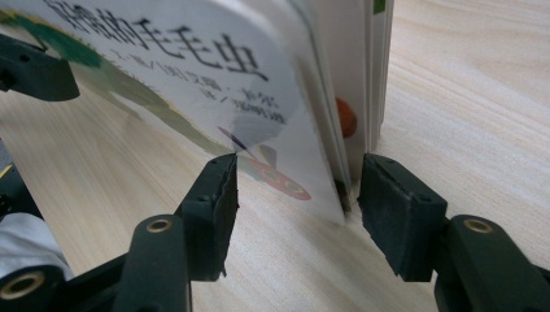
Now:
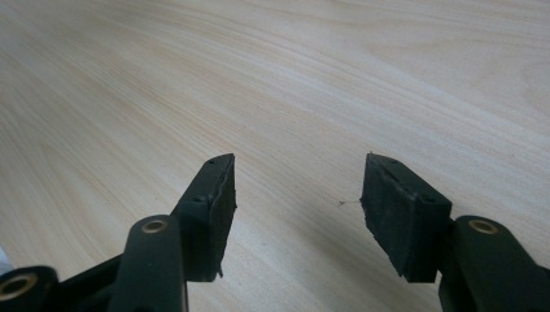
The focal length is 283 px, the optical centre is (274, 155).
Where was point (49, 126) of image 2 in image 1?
[104, 117]
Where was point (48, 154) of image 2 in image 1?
[103, 146]
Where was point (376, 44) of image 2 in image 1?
[485, 59]
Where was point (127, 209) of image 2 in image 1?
hidden
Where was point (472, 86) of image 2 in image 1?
out of view
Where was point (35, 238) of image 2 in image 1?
[90, 235]
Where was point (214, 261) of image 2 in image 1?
on the gripper
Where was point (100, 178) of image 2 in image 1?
[158, 179]
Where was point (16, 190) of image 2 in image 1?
[70, 181]
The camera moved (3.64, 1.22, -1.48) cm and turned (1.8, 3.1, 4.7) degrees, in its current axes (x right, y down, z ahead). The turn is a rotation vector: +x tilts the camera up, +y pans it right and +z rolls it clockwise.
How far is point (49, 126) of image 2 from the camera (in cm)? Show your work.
Match in image 1: (104, 117)
Lens distortion: small
With the camera's turn undone = (104, 117) rotated by (-1.8, -3.1, -4.7) degrees = (81, 140)
Shift in x = 81 - 49 = 32 px
Pixels from centre = 81 - 274 = -193 px
Depth = (focal length * move right - pixels from centre * move ahead) / shift = (283 * 3.64 - (-193) * (-1.48)) / 32 = (1030.12 - 285.64) / 32 = 744.48 / 32 = 23.3 cm
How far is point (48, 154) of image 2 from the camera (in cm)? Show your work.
Match in image 1: (103, 146)
Lens distortion: small
With the camera's turn undone = (103, 146) rotated by (-1.8, -3.1, -4.7) degrees = (82, 170)
Shift in x = 82 - 48 = 34 px
Pixels from centre = 82 - 274 = -192 px
Depth = (focal length * move right - pixels from centre * move ahead) / shift = (283 * 3.64 - (-192) * (-1.48)) / 34 = (1030.12 - 284.16) / 34 = 745.96 / 34 = 21.9 cm
